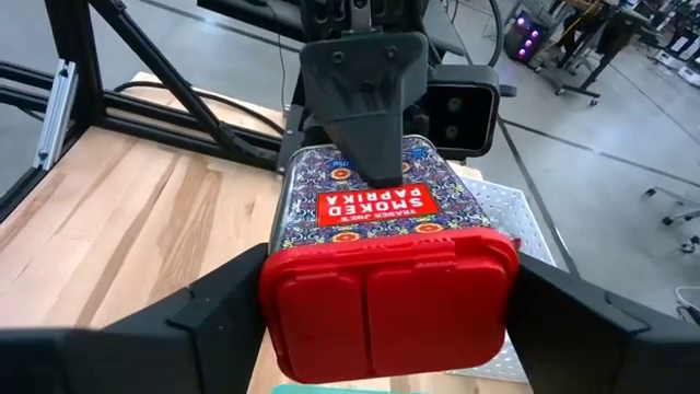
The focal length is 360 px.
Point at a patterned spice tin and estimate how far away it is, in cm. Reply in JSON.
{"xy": [331, 211], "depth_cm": 10.5}
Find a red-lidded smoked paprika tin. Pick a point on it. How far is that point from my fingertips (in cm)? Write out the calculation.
Where the fingertips would meet: at (385, 260), depth ≈ 10.9 cm
Red-lidded smoked paprika tin: at (389, 268), depth ≈ 8.3 cm
Ahead = object depth - fingertip depth = 8.3 - 10.9 = -2.6 cm
Right of the fingertips ≈ -0.1 cm
Down from the fingertips ≈ -0.2 cm
Total distance = √(ahead² + right² + down²) = √((-2.6)² + (-0.1)² + (-0.2)²) = 2.6 cm
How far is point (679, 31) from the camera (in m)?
4.043
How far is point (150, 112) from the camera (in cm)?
60.6
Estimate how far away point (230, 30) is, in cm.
279.7
